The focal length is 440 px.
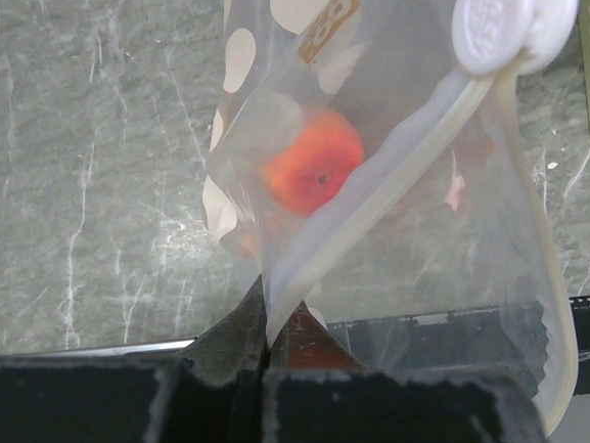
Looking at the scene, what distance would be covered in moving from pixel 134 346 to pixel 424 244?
1.000 ft

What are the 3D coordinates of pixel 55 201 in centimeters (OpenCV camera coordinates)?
(-21.4, -1.8, 39.4)

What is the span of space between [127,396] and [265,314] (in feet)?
0.24

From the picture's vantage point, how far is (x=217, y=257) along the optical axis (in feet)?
1.35

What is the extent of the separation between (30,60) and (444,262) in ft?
1.29

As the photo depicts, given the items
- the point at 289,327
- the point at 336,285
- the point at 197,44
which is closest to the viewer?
the point at 289,327

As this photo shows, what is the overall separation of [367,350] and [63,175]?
328 millimetres

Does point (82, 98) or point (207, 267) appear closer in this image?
point (82, 98)

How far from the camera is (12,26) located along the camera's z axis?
34.5 centimetres

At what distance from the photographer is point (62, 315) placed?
1.428ft

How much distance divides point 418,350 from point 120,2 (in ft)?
1.33

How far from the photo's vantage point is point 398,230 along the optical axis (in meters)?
0.40

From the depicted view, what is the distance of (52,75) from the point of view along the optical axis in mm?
357

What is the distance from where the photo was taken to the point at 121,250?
0.41m

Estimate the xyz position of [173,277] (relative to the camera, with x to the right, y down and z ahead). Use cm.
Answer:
(-11.5, 5.4, 41.9)

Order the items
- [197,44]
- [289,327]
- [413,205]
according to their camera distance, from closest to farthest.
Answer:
[289,327] → [197,44] → [413,205]

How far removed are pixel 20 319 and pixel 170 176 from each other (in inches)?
8.74

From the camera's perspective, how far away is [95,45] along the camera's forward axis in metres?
0.35

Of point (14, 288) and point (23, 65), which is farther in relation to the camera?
point (14, 288)

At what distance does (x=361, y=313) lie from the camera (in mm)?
431

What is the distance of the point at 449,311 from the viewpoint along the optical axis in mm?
427

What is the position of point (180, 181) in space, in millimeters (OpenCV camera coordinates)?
(-100, -35, 386)

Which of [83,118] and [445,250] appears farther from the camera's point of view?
[445,250]
